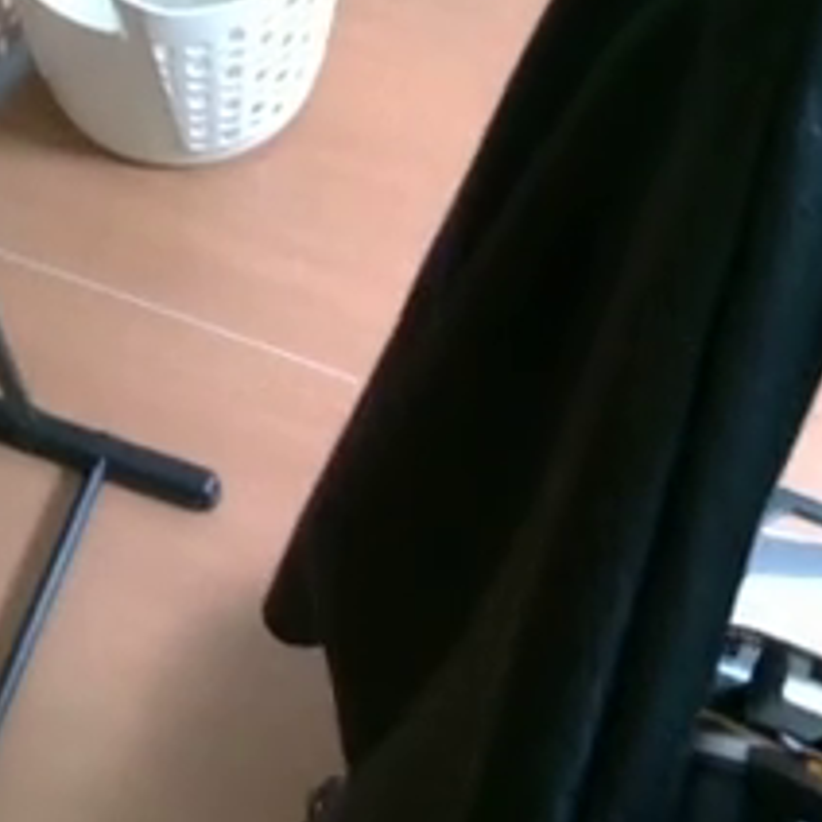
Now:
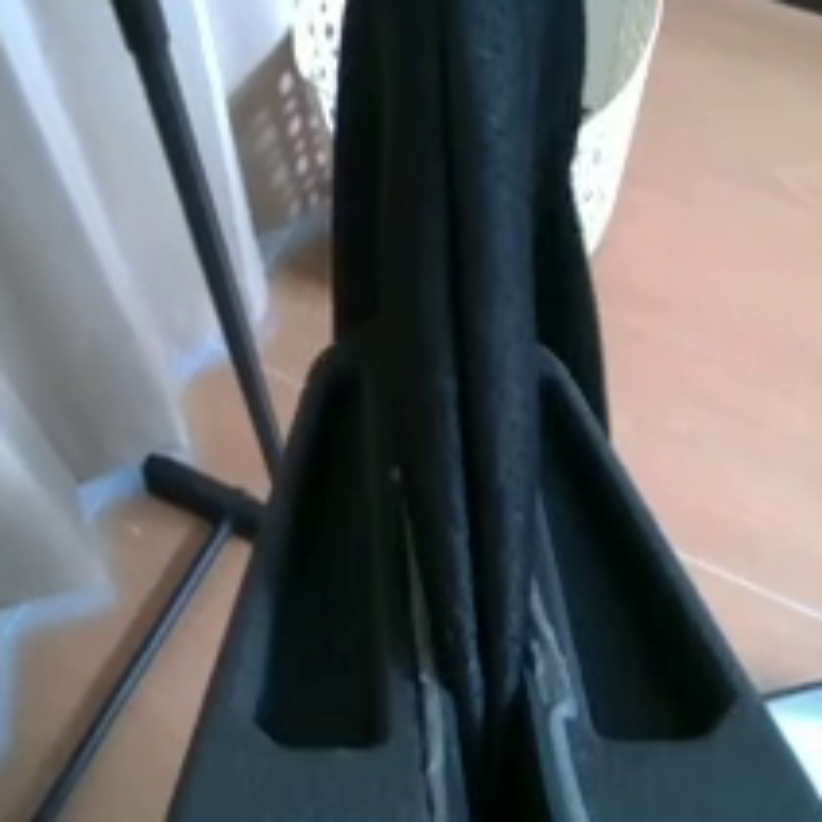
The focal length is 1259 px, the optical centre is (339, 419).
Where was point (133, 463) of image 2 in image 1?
out of view
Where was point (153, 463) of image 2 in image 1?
out of view
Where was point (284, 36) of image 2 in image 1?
out of view
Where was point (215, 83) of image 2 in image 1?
out of view
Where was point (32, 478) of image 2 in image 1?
out of view
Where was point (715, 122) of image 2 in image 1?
out of view
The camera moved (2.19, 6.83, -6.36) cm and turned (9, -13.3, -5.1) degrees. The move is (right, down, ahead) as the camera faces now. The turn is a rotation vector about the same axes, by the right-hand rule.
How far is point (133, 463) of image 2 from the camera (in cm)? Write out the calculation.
Match in image 1: out of view, so can't triangulate
Depth by eye ~ 143.4 cm
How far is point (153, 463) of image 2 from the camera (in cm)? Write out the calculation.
Match in image 1: out of view, so can't triangulate
Depth by eye ~ 143.6 cm
